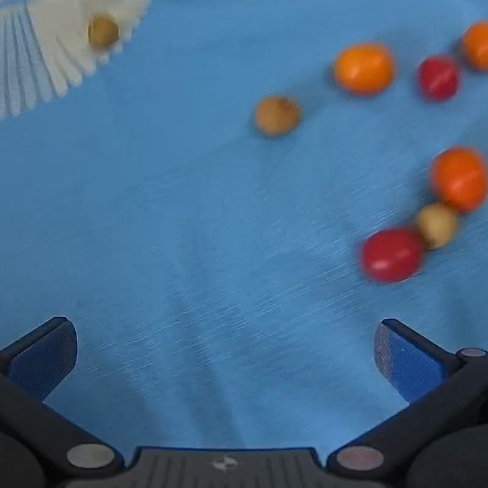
The width of the tan fruit near (277, 115) is 3 centimetres.
Weighing the tan fruit near (277, 115) against the lone brown fruit near (103, 31) for camera distance, the nearer is the tan fruit.
The red fruit near (437, 78) and the blue sheet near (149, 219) are 20 centimetres apart.
